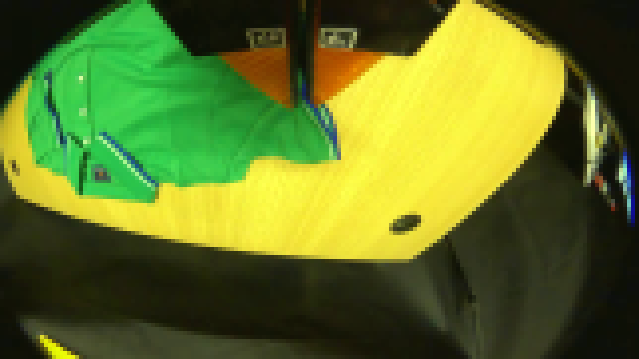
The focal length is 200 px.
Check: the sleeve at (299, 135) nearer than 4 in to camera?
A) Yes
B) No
B)
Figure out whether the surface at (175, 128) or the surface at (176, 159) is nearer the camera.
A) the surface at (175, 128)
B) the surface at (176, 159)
A)
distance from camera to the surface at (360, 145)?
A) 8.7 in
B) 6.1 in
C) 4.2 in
A)
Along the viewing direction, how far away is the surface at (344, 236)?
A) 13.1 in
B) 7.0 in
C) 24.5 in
A)
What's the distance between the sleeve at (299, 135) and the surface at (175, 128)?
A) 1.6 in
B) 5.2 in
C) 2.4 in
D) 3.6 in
B)
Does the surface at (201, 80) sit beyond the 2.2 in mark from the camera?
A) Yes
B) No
A)
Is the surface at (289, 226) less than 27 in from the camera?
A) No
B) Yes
B)
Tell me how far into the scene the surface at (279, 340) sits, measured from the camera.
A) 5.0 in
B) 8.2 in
B)
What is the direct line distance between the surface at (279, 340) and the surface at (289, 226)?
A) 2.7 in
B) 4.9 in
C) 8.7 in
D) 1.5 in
C)
